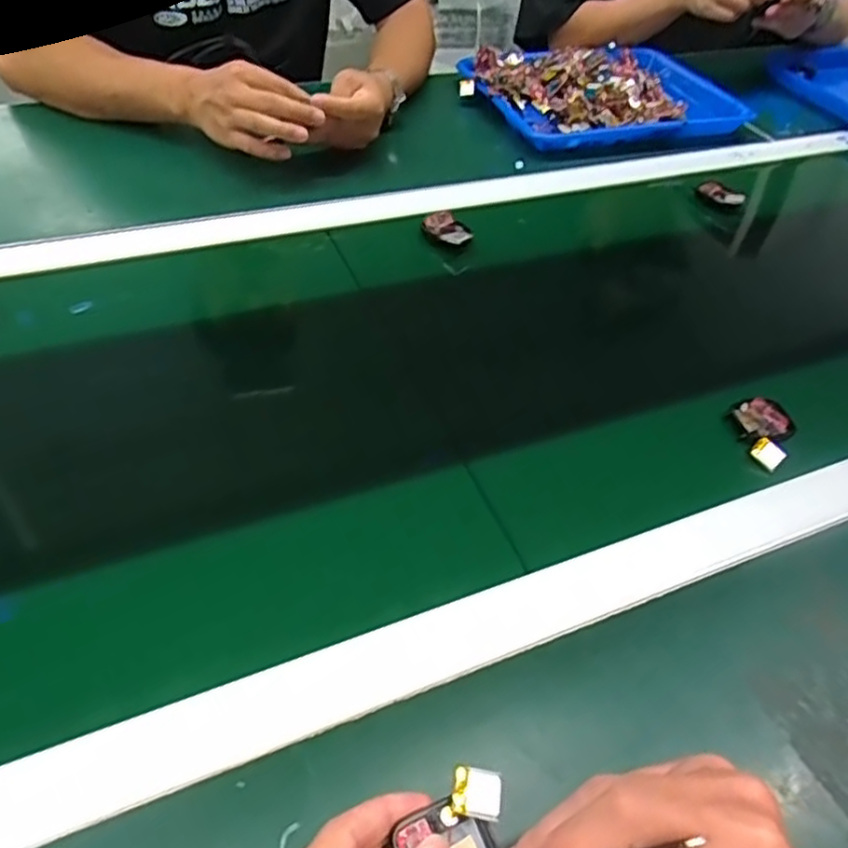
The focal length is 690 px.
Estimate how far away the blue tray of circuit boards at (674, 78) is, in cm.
91.1
